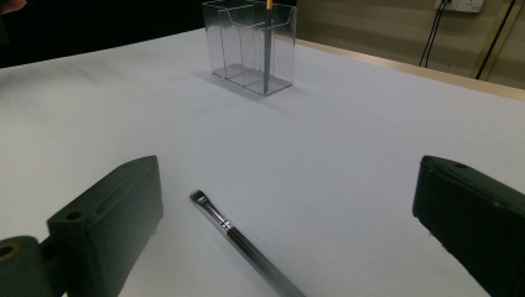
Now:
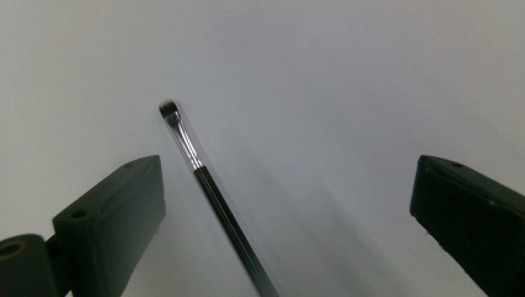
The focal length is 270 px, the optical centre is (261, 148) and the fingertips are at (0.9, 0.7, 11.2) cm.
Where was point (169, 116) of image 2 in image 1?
[198, 200]
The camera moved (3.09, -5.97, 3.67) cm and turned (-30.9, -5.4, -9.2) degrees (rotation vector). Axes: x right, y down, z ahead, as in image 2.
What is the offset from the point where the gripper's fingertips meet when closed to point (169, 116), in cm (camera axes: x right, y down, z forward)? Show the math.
Match in image 1: (198, 200)
Lens distortion: small
Without the rotation = (198, 200) rotated by (30.9, 5.4, 9.2) degrees = (227, 41)
Shift in y = 41 - 116 = -75 px
Pixels from centre = 41 - 148 = -107 px
Depth = (focal length * move down - pixels from centre * move ahead) / shift = (270 * (-5.97) - (-107) * 3.67) / (-75) = (-1611.9 - (-392.69)) / (-75) = -1219.21 / (-75) = 16.3 cm
Right of the camera = (x - centre x) * depth / focal length = (169 - 261) * 16.3 / 270 = -5.6 cm
Down from the camera = (y - centre y) * depth / focal length = (116 - 148) * 16.3 / 270 = -1.9 cm
Offset = (right, down, depth) - fingertips = (-5.6, -1.9, 16.3) - (0.9, 0.7, 11.2) = (-6.5, -2.6, 5.1) cm
Between the fingers? no
